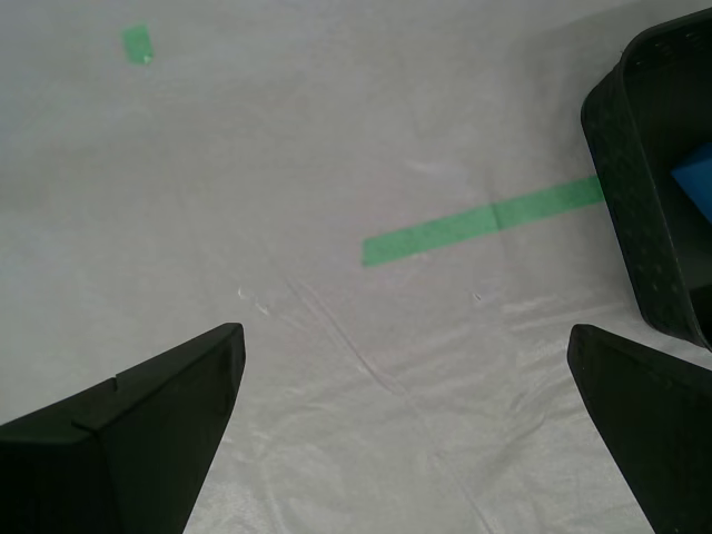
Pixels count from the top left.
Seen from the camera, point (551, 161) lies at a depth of 29.2 centimetres.
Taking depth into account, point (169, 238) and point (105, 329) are 7.8 centimetres apart.
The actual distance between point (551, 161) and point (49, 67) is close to 35.3 centimetres.
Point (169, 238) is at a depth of 29.9 centimetres.
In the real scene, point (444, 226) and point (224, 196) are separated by 15.2 centimetres, point to point.
